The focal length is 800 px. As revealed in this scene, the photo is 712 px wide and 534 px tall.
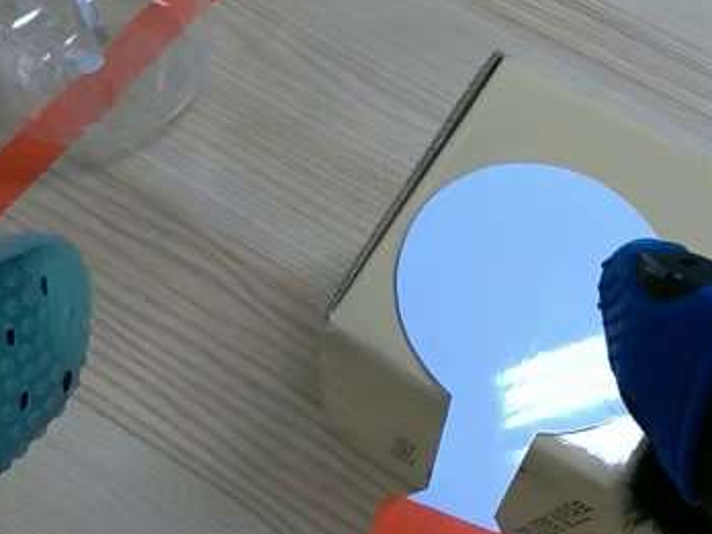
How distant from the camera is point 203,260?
0.959ft

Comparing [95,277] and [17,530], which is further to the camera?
[95,277]

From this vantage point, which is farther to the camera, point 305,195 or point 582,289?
point 305,195

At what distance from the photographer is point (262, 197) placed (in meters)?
0.30

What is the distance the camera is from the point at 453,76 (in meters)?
0.32

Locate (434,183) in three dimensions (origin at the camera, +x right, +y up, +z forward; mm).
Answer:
(19, 20, 192)

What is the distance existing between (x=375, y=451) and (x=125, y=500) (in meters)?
0.08

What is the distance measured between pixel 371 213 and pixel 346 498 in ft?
0.34

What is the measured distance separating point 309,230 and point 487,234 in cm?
12.2

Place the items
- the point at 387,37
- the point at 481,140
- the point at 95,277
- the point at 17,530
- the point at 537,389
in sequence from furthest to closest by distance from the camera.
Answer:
1. the point at 387,37
2. the point at 95,277
3. the point at 17,530
4. the point at 481,140
5. the point at 537,389

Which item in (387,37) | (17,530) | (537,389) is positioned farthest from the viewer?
(387,37)

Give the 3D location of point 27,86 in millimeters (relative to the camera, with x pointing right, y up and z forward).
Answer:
(-111, 61, 277)

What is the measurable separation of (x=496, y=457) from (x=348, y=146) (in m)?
0.17

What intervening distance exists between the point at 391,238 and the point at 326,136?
133 mm

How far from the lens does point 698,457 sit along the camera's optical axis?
0.10 m

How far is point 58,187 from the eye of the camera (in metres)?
0.30

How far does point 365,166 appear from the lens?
307 mm

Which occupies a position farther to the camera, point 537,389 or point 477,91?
point 477,91

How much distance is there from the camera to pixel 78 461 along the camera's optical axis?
26.8cm

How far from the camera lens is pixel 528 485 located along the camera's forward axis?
0.20m

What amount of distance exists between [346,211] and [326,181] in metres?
0.01

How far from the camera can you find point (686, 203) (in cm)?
18.9

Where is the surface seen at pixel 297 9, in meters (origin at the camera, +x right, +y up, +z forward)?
(-0.024, 0.106, 0.329)
